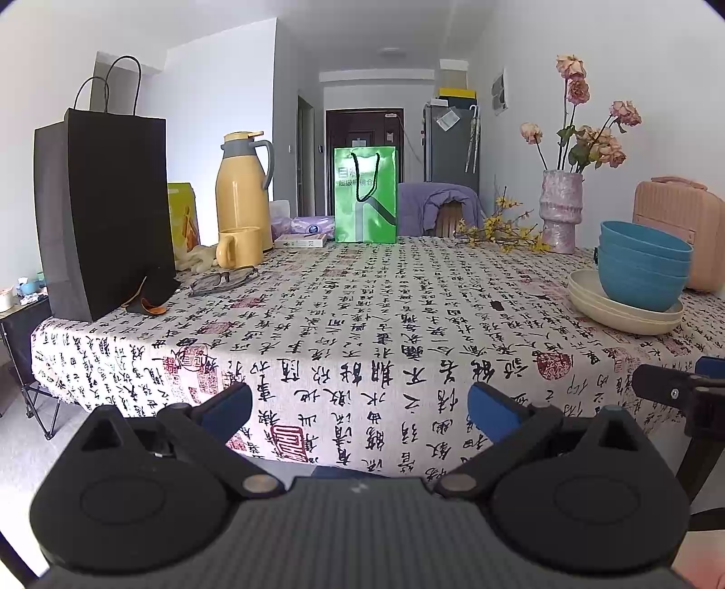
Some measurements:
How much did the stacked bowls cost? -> The photo can't tell me that.
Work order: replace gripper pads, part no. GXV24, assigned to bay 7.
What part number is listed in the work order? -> GXV24
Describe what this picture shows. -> A robot gripper faces a table in a white-walled room, with household items such as bags, a jug, bowls and a vase set out on a patterned cloth.
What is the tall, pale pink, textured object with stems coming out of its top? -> It is a vase holding flowers.
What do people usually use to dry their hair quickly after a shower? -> A hair dryer
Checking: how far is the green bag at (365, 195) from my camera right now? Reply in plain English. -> That's 888 mm.
